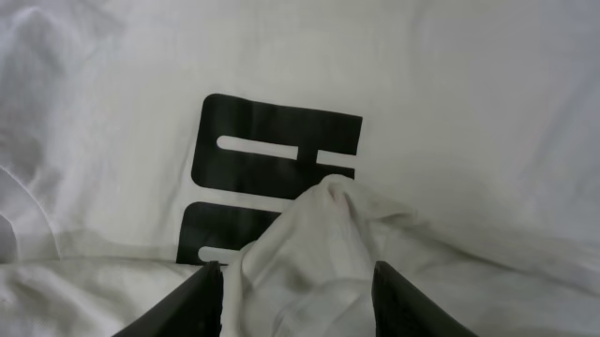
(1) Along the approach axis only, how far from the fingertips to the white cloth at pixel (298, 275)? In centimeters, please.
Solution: 3.9 cm
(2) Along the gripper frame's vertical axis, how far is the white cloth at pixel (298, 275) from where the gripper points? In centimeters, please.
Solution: down 3.9 cm
